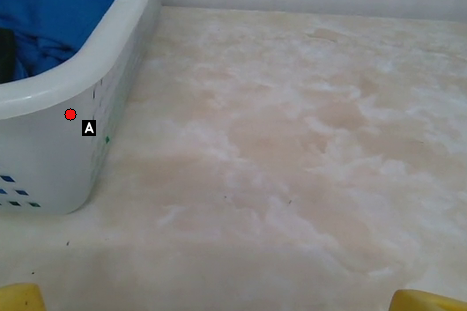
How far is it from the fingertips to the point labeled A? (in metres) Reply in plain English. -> From the end effector fingertips to the point labeled A it is 0.087 meters.
